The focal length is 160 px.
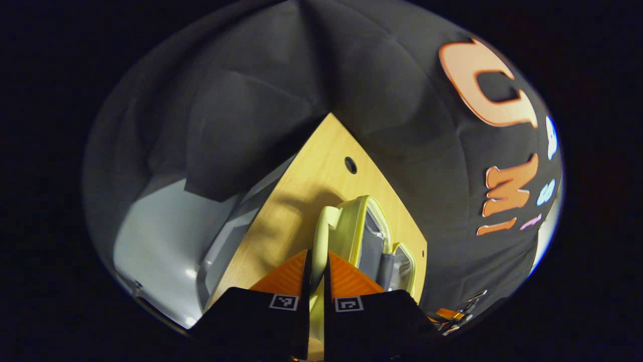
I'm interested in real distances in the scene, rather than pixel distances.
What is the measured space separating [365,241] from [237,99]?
0.588 meters

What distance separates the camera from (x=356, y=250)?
6.99 inches

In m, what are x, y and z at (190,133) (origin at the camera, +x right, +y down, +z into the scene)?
(-0.519, -0.227, 0.457)

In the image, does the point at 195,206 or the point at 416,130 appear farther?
the point at 195,206

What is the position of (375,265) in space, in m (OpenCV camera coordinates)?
(0.119, 0.199, 0.292)

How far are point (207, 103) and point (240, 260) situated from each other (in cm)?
55.3

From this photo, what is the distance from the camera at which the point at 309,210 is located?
0.989 feet

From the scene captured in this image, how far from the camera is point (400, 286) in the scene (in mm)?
389

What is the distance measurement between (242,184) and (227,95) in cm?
54.1

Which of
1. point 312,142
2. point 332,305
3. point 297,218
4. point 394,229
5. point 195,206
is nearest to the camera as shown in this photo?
point 332,305

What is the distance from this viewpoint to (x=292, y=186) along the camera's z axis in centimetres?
29.6

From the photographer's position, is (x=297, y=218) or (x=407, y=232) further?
(x=407, y=232)

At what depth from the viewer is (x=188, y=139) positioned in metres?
0.474

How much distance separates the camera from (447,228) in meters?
0.632

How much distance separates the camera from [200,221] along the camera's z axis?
2.550 ft

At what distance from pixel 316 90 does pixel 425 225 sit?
0.857 meters

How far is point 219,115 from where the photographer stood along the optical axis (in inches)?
17.44
